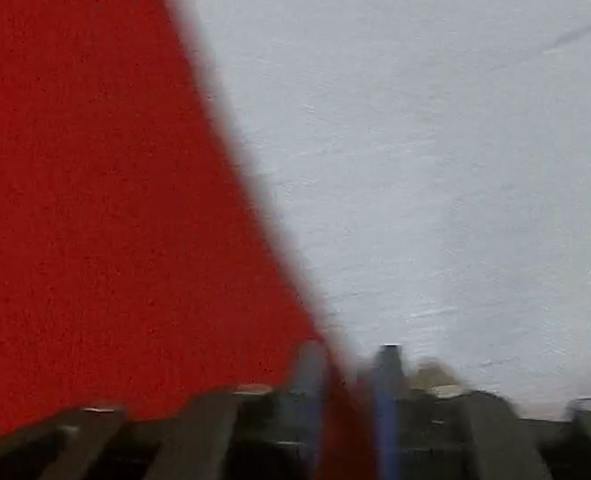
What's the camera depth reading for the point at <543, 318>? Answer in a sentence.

It's roughly 185 millimeters from the lens.

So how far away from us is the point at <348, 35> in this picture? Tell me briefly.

233 millimeters.

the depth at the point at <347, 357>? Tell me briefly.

Around 199 millimeters.

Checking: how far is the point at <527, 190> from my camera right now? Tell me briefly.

197 millimeters, roughly.

